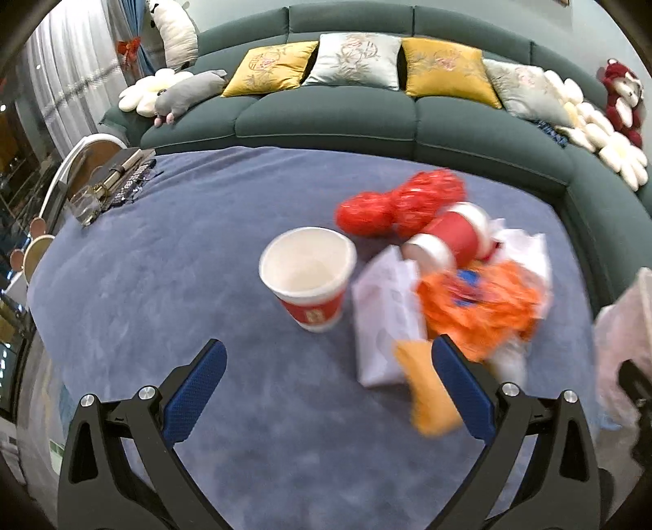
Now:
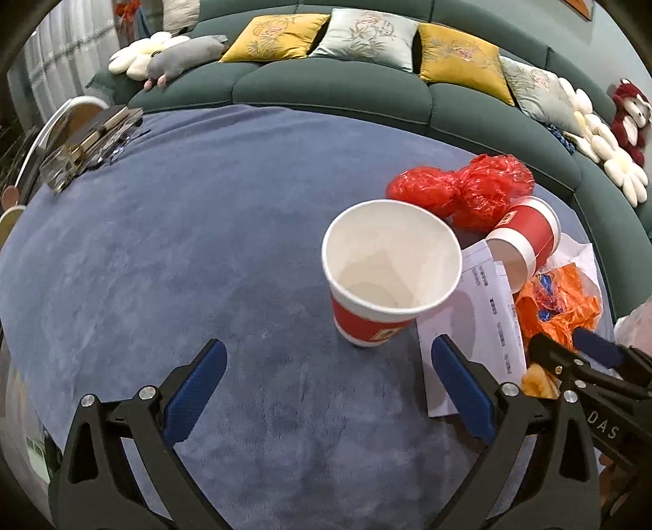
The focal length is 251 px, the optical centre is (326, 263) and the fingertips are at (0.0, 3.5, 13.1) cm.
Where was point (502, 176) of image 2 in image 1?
[428, 190]
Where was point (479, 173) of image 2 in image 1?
[407, 191]
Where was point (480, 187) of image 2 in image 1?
[407, 203]
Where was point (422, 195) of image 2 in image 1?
[355, 216]
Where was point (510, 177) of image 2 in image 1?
[437, 190]
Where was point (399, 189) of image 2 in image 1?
[338, 214]
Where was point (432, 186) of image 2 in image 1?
[364, 207]
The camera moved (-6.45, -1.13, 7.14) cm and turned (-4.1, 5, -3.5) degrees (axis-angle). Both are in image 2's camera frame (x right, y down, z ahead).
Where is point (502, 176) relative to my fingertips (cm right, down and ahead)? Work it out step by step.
Same point in image 1: (428, 190)
Lens distortion: too large to triangulate
Depth ~ 17.5 cm
Right of the camera ~ 15.8 cm
Down from the camera ~ -7.9 cm
Offset = (right, down, depth) - fingertips = (15.8, -7.9, 17.5) - (0.0, 3.5, 13.1) = (15.8, -11.4, 4.4) cm
Would closing now pinch that exact spot? no
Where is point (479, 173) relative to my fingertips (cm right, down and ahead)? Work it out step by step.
Same point in image 1: (407, 191)
Lens distortion: too large to triangulate
Depth ~ 18.3 cm
Right of the camera ~ 13.5 cm
Down from the camera ~ -8.1 cm
Offset = (right, down, depth) - fingertips = (13.5, -8.1, 18.3) - (0.0, 3.5, 13.1) = (13.5, -11.6, 5.2) cm
Would closing now pinch that exact spot? no
